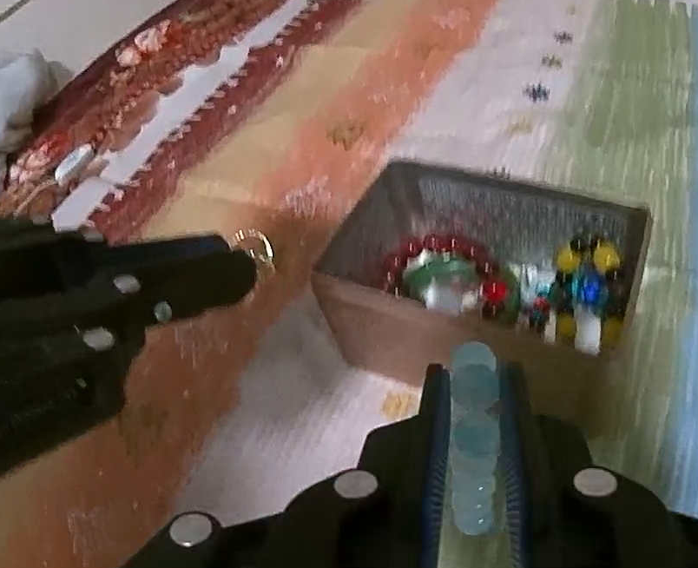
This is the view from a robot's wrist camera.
Query: Does the point at [332, 281] fall at a range of less than 150 mm from the camera?
Result: no
Query: How far is the point at [492, 40] from me, looking through this camera? No need to be exact. Tell me briefly.
Result: The camera is separated from the point at [492, 40] by 473 mm.
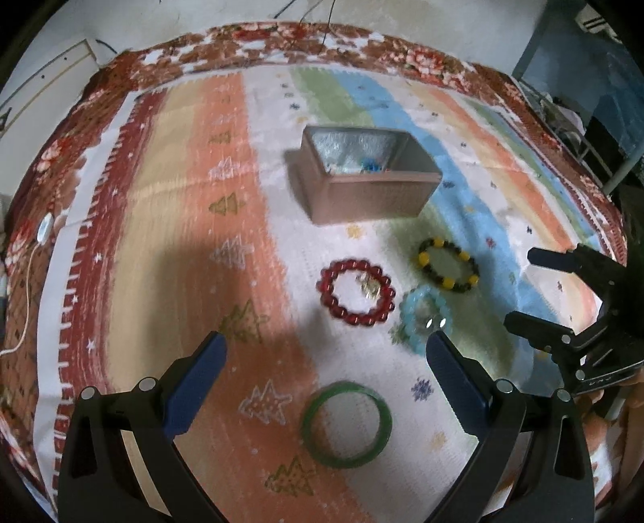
Query: Does the point at [290, 363] fall at a range of less than 360 mm from the camera?
Result: yes
Query: How far is the point at [170, 306] from me, looking through this camera? No need to be exact. Tell me briefly.
Result: The camera is separated from the point at [170, 306] by 187 mm.
